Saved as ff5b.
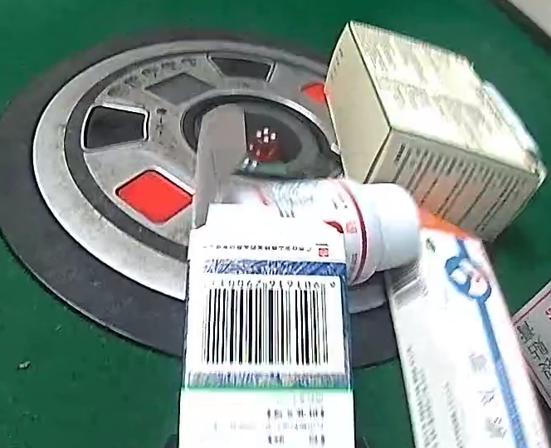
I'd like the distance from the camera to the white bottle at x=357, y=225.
~163 millimeters
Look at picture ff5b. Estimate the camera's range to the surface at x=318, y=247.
~118 millimeters
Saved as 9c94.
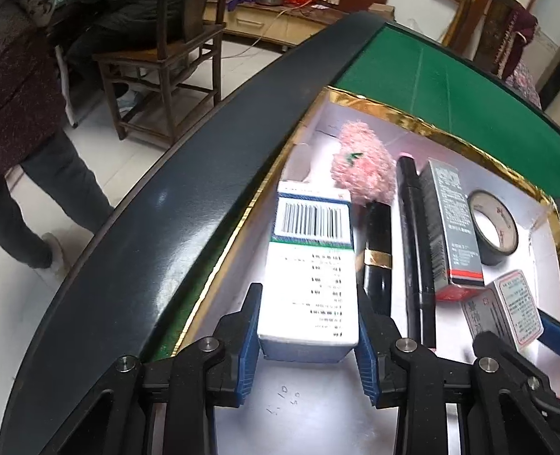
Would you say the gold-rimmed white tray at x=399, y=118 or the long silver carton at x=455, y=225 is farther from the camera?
the gold-rimmed white tray
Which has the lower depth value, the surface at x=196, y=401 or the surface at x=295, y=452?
the surface at x=196, y=401
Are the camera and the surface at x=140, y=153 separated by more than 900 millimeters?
yep
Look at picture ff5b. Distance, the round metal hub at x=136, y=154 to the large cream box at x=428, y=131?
~116 millimeters
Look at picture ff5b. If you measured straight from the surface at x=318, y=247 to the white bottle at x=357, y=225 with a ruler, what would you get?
~48 millimeters
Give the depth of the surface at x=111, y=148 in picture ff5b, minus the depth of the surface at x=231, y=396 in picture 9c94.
141 millimeters
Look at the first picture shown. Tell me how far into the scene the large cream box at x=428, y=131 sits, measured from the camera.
~190 millimeters
